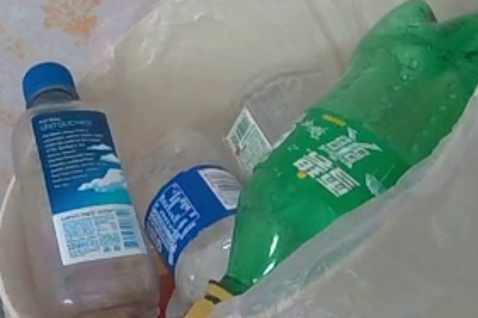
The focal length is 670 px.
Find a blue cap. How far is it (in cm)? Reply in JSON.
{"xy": [43, 77], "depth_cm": 38.1}
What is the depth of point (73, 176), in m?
0.331
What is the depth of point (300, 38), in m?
0.412
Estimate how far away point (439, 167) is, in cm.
19.1
